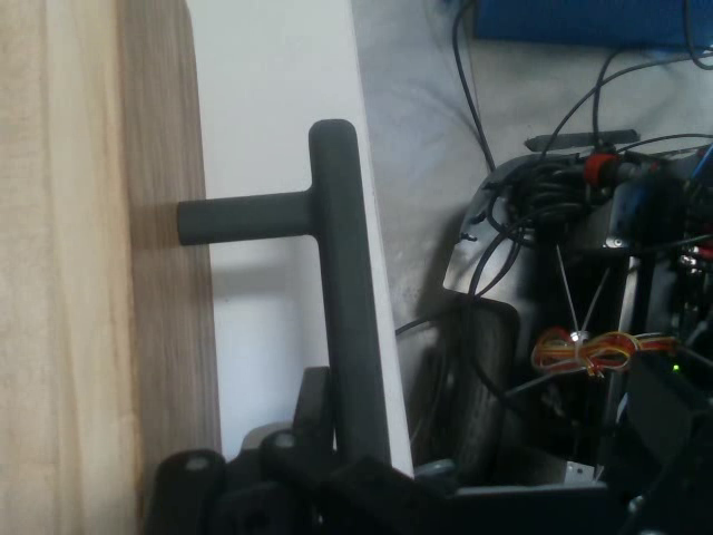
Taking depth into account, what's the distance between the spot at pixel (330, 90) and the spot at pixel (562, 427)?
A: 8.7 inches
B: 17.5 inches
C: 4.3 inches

B

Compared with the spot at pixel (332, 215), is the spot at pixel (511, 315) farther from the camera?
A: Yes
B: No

A

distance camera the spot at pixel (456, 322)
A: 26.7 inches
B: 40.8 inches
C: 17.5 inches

A

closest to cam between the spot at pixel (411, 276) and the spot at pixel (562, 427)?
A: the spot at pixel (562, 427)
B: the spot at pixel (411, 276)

A

